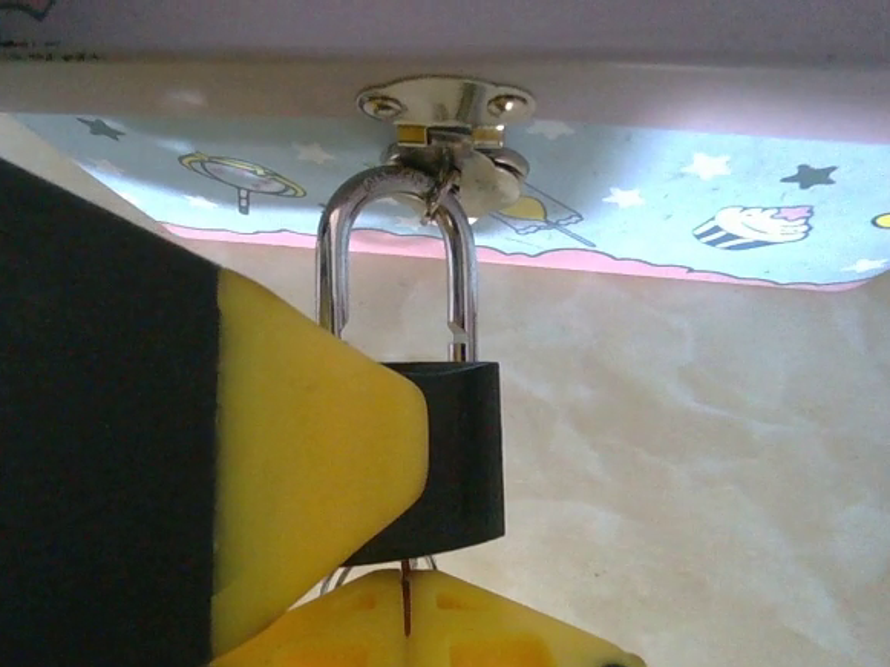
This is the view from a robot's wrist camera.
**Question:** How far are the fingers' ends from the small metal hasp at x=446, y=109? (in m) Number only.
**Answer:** 0.071

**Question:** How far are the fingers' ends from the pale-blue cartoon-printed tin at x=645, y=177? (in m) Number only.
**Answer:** 0.073

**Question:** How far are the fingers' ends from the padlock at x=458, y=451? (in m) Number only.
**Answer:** 0.026

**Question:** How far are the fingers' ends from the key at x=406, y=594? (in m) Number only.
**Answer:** 0.014

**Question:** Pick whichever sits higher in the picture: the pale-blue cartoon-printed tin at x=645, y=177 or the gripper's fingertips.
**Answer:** the pale-blue cartoon-printed tin at x=645, y=177

